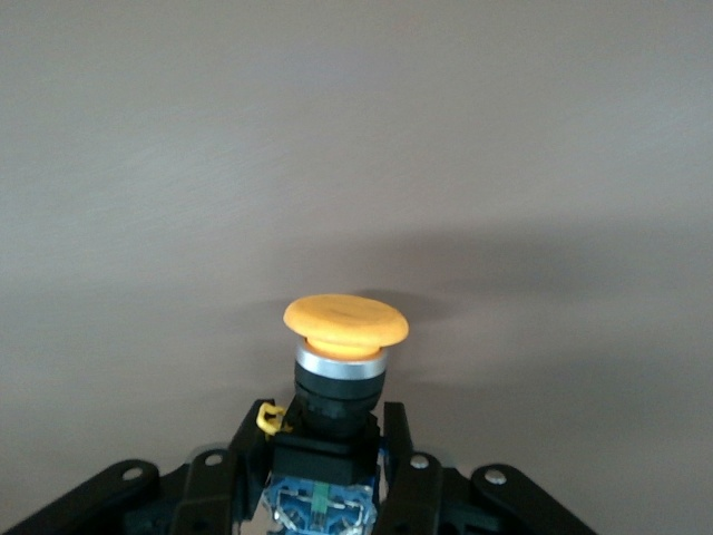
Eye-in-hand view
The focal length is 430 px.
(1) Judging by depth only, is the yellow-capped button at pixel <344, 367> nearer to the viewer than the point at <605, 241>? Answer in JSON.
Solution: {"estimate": true}
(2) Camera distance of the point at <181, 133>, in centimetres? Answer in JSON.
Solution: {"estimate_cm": 17.3}
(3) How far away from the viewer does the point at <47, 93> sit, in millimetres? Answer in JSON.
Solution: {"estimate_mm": 173}
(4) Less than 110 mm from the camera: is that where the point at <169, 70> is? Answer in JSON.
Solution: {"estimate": false}
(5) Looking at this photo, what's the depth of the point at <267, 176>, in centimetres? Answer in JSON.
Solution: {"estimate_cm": 17.3}
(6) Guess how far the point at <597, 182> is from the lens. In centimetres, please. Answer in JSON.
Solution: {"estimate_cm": 16.8}
